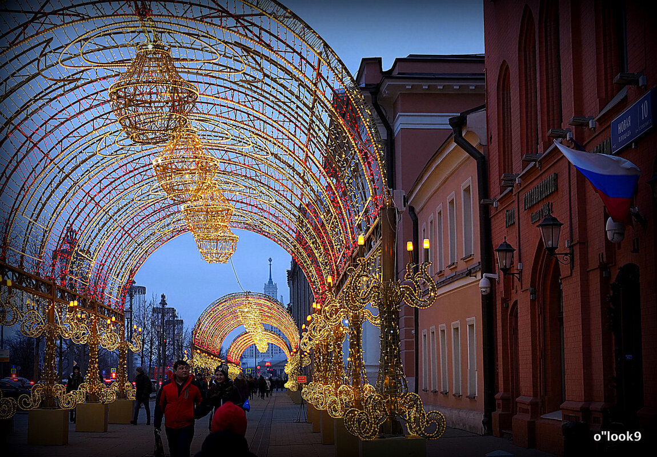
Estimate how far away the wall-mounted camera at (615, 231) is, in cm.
1176.6
